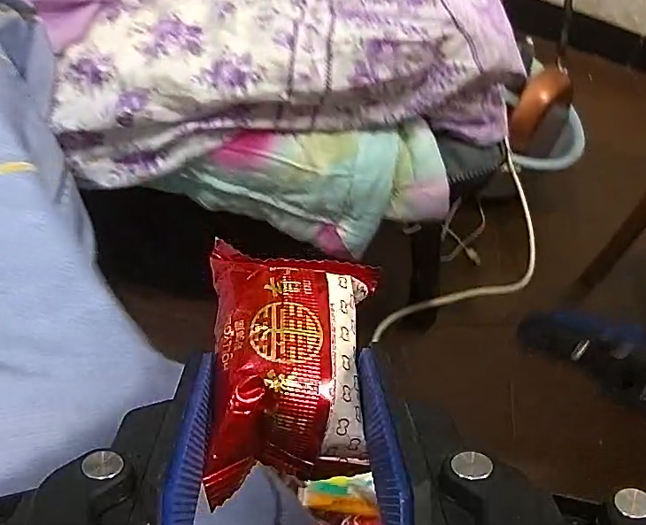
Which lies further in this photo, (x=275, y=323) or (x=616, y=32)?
(x=616, y=32)

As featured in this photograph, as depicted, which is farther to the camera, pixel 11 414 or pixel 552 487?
pixel 552 487

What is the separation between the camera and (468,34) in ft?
1.50

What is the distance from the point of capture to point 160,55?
18.68 inches

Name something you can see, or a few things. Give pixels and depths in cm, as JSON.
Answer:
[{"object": "red snack packet", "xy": [288, 367], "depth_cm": 11.5}, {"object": "purple flowered quilt", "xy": [288, 13], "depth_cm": 49.4}]

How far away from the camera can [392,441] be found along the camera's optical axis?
0.09m

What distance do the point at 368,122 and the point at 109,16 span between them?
0.31 metres

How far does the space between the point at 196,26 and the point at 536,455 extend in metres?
0.69

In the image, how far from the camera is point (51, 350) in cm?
15.9

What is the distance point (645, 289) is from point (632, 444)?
1.078 ft

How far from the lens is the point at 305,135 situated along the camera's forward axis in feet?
1.69

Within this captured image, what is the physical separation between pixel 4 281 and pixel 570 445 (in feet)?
2.50

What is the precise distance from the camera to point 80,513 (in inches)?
2.50

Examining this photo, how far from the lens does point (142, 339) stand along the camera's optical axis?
6.80 inches

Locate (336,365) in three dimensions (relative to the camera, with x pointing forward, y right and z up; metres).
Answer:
(0.118, 0.003, -0.022)

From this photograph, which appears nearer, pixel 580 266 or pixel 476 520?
pixel 476 520

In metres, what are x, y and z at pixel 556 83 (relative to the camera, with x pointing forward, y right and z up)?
(0.818, 0.394, 0.291)

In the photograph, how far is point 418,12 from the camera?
1.514 ft
